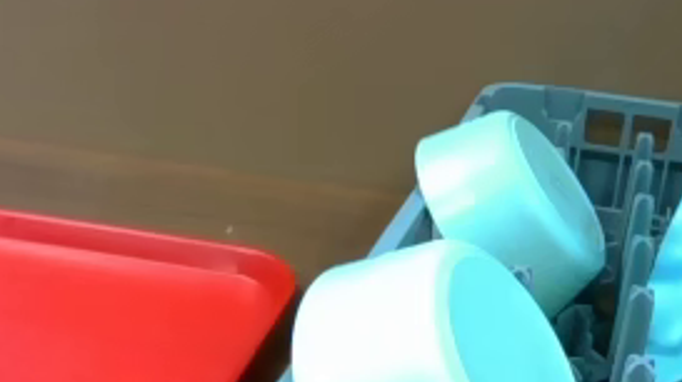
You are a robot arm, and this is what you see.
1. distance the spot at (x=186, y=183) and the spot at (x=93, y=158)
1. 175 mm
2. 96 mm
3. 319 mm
2
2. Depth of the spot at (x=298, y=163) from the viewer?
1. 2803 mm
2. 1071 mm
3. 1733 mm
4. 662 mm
4
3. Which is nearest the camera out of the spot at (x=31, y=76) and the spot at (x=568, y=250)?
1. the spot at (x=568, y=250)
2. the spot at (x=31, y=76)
1
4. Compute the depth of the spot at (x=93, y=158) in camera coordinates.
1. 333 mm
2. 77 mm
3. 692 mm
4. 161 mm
3
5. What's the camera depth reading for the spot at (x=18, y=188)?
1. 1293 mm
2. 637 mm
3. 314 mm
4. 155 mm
2
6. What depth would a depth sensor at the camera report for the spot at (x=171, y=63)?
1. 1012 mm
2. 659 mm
2
